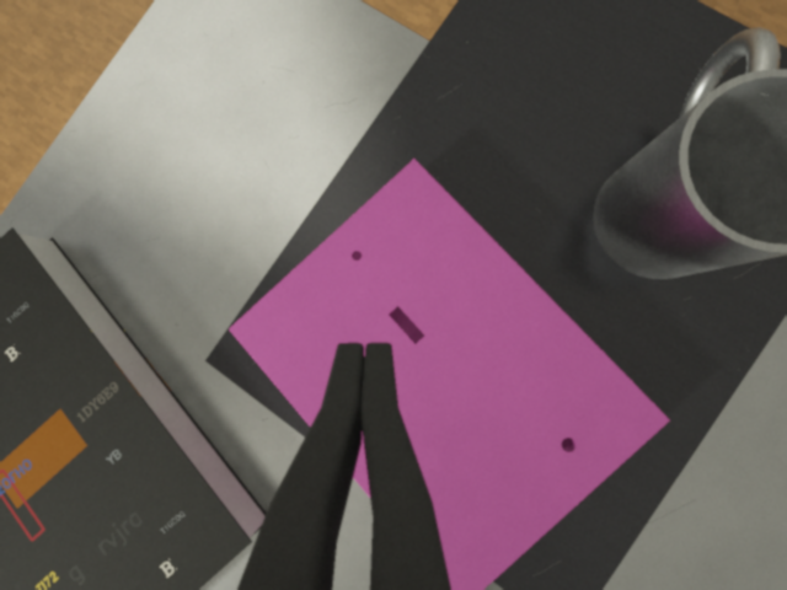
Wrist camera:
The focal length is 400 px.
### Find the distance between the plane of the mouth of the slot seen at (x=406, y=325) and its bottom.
0.9 cm

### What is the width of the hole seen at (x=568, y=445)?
0.7 cm

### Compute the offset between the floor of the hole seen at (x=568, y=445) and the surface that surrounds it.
0.8 cm

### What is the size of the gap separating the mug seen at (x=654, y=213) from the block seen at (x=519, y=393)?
4.6 cm

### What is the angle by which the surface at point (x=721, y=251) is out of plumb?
0°

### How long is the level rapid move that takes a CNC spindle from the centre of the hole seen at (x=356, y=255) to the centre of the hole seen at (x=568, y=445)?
14.3 cm

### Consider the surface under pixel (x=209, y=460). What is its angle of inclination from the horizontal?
90°

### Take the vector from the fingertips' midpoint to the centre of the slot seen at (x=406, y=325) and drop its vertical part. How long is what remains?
1.9 cm

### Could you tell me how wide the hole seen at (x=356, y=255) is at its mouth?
0.5 cm

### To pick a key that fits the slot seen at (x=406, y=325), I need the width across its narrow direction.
0.7 cm

